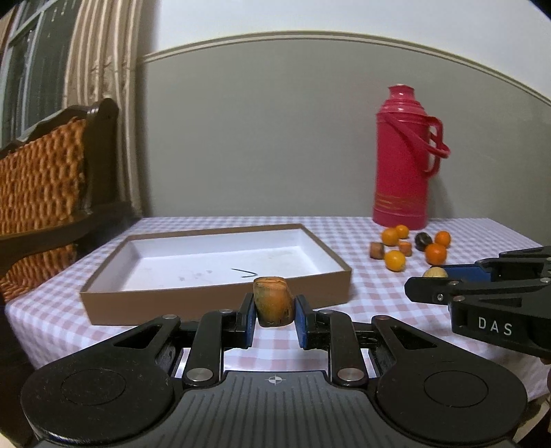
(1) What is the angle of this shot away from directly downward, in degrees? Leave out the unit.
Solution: 74
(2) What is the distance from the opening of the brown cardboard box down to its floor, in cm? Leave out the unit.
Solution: 4.4
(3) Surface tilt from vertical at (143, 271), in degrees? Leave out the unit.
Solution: 89
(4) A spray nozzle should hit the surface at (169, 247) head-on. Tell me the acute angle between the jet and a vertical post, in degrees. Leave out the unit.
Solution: 86
